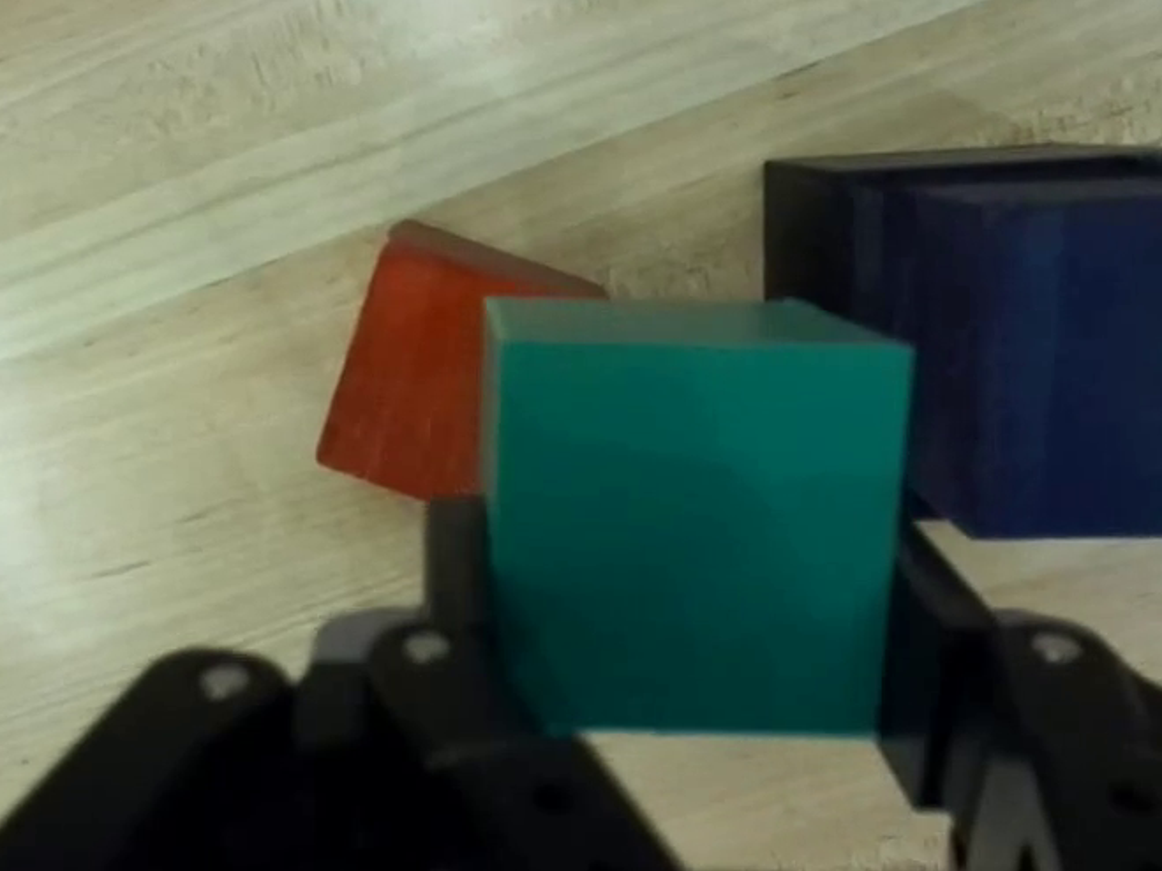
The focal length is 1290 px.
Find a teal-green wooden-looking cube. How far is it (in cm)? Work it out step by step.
Location: (692, 422)
Edges: (490, 512), (899, 519)
Apparent span = sqrt((899 - 490)^2 + (519 - 512)^2) = 409 px
Real span: about 4.6 cm
Depth = focal length * real span / apparent span = 1290 * 4.6 / 409 = 14.5 cm
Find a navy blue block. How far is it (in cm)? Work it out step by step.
Location: (1115, 307)
Edges: (1101, 182), (1101, 535)
Apparent span = 535 - 182 = 353 px
Real span: about 5.2 cm
Depth = focal length * real span / apparent span = 1290 * 5.2 / 353 = 19.0 cm
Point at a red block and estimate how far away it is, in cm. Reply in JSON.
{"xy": [402, 408], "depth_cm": 26.7}
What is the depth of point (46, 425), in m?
0.331
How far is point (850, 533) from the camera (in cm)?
14.5
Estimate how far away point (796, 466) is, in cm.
14.4
